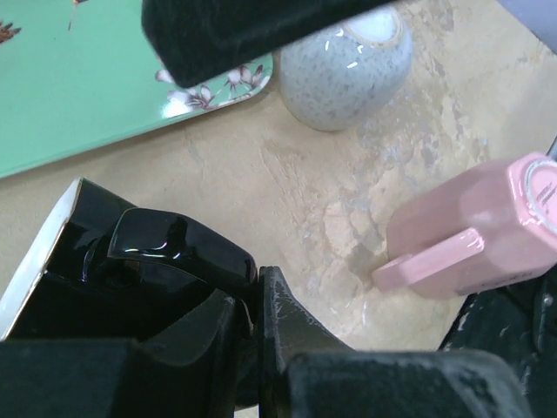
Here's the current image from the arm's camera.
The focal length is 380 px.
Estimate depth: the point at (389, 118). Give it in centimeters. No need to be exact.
Around 34cm.
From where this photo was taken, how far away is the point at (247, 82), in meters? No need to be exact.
I'd estimate 0.31m.
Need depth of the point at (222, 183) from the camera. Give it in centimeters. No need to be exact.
Estimated at 27cm.
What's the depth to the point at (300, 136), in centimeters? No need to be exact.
About 31cm from the camera.
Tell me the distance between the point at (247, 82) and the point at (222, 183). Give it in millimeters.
That's roughly 93mm.
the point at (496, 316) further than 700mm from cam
no
